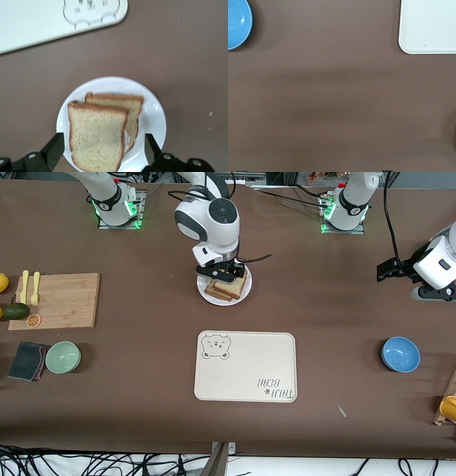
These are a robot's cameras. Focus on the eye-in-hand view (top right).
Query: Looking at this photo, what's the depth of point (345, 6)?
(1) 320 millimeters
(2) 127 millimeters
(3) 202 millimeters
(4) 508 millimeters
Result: 4
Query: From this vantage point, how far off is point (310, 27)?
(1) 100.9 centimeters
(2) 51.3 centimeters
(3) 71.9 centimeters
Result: 2
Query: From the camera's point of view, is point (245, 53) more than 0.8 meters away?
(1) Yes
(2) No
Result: 2
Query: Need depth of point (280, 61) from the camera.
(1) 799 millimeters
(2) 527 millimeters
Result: 2
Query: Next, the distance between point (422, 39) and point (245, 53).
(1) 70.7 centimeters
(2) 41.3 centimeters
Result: 2
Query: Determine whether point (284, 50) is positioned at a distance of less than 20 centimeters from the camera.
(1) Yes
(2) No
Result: 2
